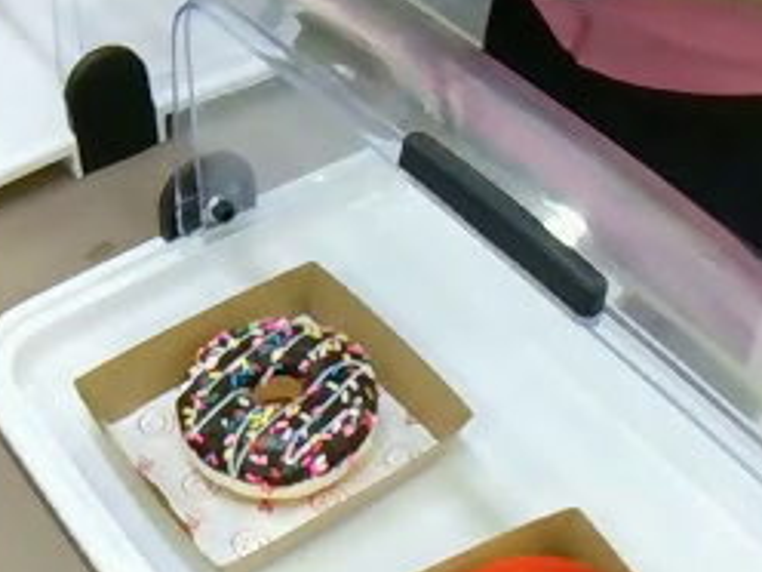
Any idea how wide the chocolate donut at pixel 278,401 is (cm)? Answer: 9.2 centimetres
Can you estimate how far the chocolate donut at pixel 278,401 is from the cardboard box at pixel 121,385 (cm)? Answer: 8.1 centimetres
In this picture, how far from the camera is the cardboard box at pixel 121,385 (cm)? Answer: 51.9 centimetres
